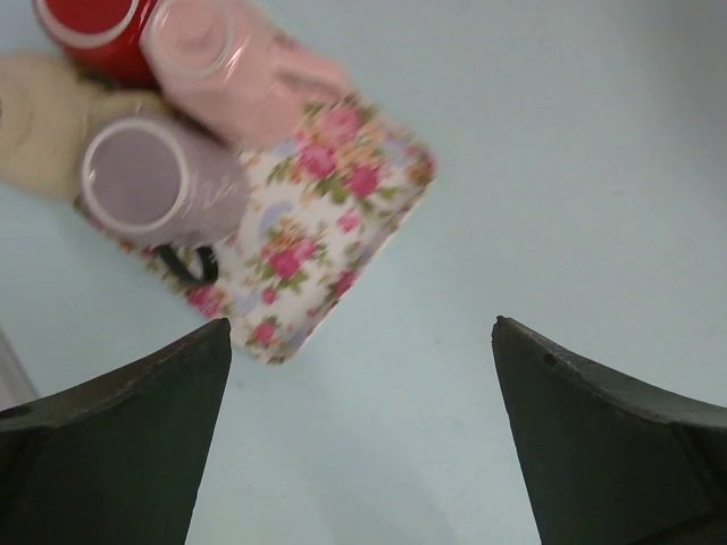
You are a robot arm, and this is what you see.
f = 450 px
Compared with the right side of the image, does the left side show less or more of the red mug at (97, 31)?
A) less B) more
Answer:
B)
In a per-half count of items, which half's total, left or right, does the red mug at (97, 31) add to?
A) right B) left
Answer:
B)
